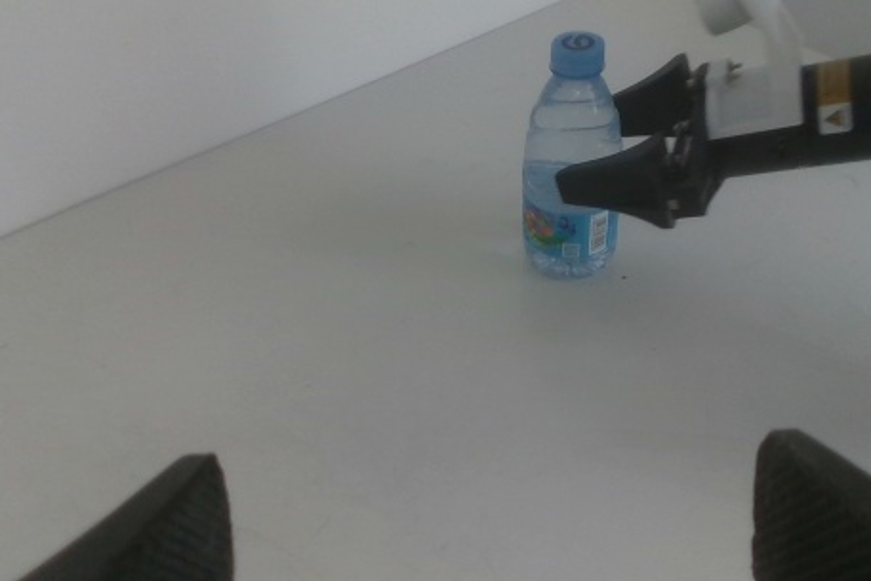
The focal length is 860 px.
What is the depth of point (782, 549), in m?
0.109
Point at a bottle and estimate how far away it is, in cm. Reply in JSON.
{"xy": [576, 122], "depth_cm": 50.7}
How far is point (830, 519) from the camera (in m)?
0.097
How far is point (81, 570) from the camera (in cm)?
8.4
